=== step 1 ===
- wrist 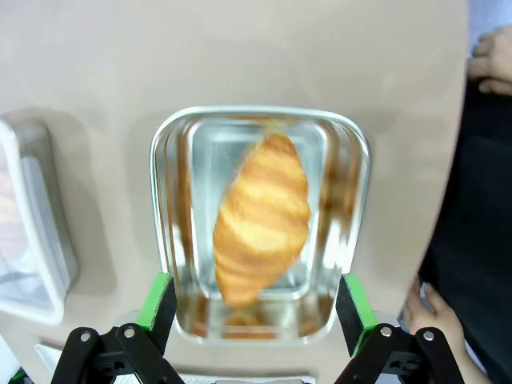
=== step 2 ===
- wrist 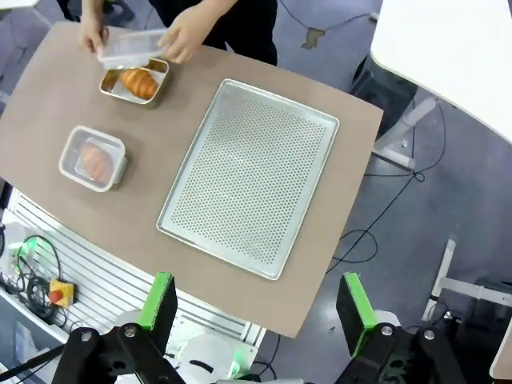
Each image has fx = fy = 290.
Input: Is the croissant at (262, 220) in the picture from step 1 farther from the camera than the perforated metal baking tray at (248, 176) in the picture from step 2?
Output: No.
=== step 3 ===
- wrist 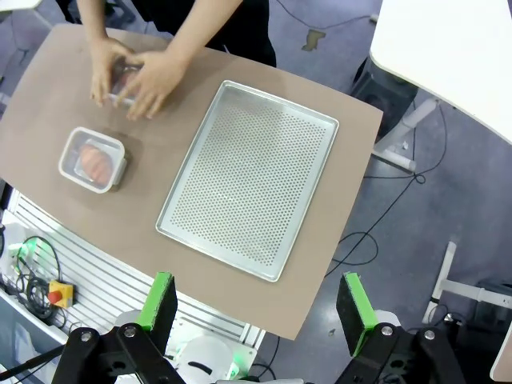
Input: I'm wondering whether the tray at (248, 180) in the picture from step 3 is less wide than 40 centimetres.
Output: Yes.
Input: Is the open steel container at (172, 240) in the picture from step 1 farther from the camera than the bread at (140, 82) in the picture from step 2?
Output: No.
